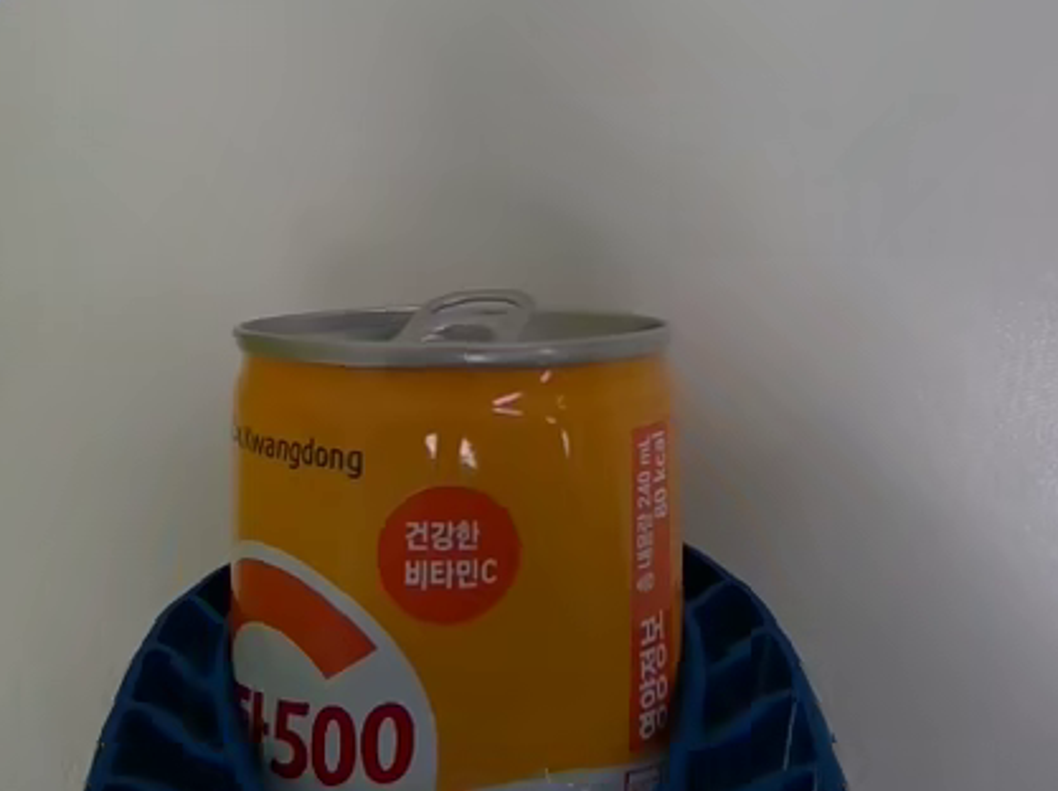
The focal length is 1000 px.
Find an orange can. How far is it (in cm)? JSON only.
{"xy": [452, 612], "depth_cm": 10.2}
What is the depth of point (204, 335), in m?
0.174
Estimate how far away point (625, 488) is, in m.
0.108
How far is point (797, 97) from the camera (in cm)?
14.3
